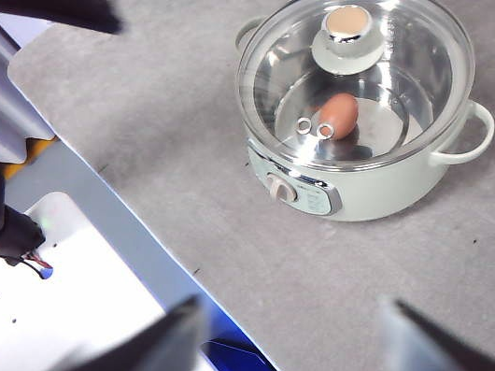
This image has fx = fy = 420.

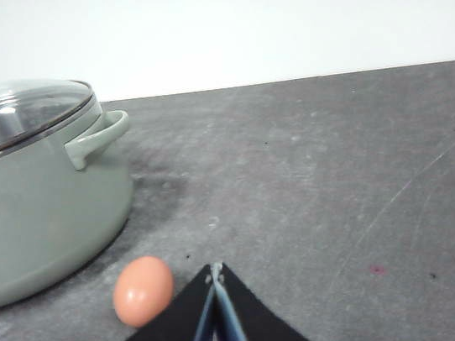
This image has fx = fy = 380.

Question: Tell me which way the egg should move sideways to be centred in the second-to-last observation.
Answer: left

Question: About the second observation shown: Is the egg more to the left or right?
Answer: left

